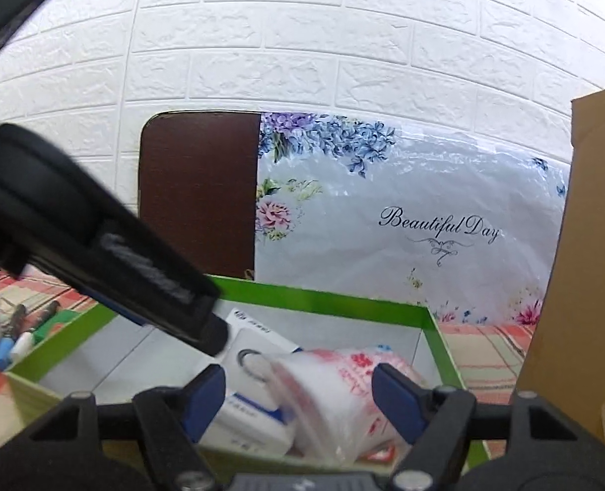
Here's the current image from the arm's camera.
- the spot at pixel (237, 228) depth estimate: 0.461 m
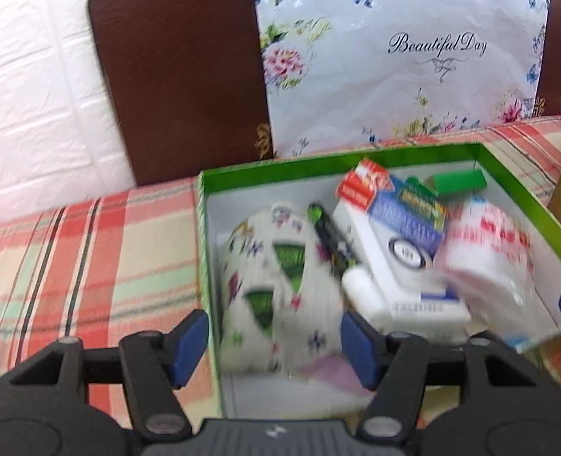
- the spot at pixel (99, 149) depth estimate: 0.390 m
